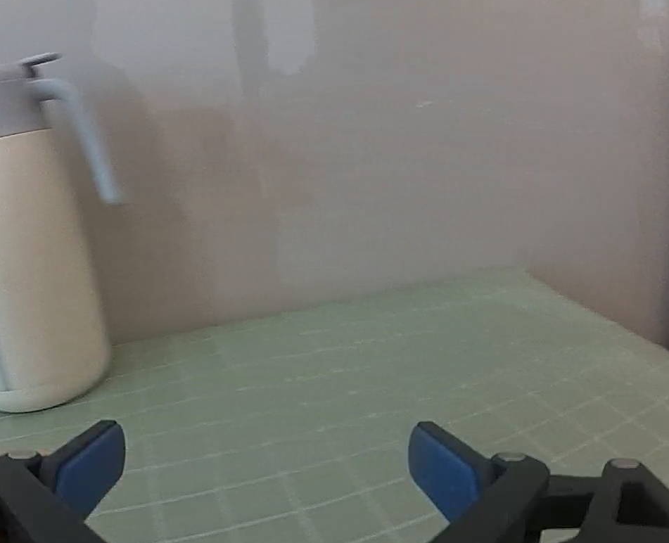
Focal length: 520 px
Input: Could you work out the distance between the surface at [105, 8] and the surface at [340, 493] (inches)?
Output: About 17.1 inches apart.
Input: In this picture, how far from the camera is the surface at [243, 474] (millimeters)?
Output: The surface at [243, 474] sits about 276 millimeters away.
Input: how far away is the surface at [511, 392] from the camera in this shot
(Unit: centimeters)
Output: That's 33.9 centimeters.
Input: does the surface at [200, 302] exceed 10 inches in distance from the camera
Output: Yes
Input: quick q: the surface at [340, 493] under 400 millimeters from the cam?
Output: Yes
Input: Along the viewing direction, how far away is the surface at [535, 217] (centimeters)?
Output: 61.9 centimeters.
